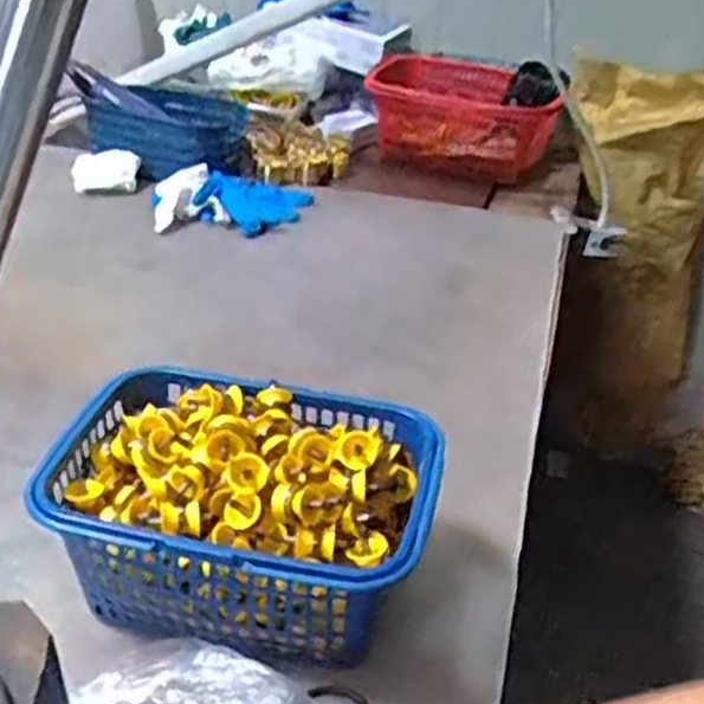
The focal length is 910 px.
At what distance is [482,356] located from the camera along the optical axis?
938 mm

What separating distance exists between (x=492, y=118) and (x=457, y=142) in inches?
2.37

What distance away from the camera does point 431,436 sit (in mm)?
628

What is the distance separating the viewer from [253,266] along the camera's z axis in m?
1.018

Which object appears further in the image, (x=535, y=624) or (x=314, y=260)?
(x=535, y=624)

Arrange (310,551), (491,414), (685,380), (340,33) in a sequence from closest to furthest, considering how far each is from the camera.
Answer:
(310,551)
(491,414)
(340,33)
(685,380)

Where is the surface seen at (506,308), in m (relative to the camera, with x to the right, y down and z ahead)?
(0.176, -0.049, 1.028)

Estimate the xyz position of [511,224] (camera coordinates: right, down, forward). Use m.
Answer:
(0.209, -0.167, 1.192)

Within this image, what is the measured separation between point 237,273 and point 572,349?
2.361 feet

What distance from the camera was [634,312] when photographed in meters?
1.493

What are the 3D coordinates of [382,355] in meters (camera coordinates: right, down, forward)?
(0.030, 0.004, 0.873)

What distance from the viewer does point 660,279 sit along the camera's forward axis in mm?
1479

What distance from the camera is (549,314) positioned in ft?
3.407

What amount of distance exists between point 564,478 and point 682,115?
65.1 cm

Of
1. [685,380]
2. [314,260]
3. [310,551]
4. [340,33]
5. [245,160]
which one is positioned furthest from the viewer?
[685,380]

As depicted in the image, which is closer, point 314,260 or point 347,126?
point 314,260

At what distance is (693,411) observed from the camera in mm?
1578

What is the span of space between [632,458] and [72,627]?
4.030ft

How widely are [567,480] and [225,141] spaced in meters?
0.856

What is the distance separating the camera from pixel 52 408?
80.7cm

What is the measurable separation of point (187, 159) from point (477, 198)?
1.412ft

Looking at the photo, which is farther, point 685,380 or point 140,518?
point 685,380

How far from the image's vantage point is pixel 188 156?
1.208 m
